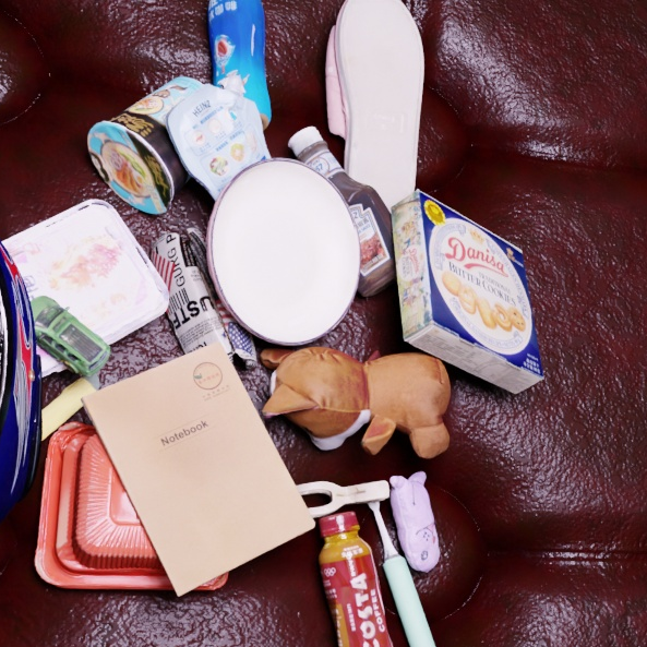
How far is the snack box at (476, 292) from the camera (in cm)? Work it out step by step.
Endpoints: (393, 206), (539, 381)
True span ≈ 24.9 cm
Span in the image = √((539 − 393)² + (381 − 206)²) = 228 px
Focal length ≈ 1000 px
Depth = focal length × true span ÷ span in the image = 1000 × 24.9 ÷ 228 = 109.2 cm
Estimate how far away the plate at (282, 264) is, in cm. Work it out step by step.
Endpoints: (282, 158), (282, 346)
True span ≈ 19.7 cm
Span in the image = 346 − 158 = 188 px
Depth = focal length × true span ÷ span in the image = 1000 × 19.7 ÷ 188 = 104.8 cm
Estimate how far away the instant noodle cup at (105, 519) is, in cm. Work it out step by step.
Endpoints: (65, 423), (146, 589)
True span ≈ 17.8 cm
Span in the image = √((146 − 65)² + (589 − 423)²) = 185 px
Depth = focal length × true span ÷ span in the image = 1000 × 17.8 ÷ 185 = 96.2 cm
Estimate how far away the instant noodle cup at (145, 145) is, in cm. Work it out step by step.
Endpoints: (163, 84), (163, 213)
True span ≈ 13.6 cm
Span in the image = 213 − 84 = 129 px
Depth = focal length × true span ÷ span in the image = 1000 × 13.6 ÷ 129 = 105.4 cm
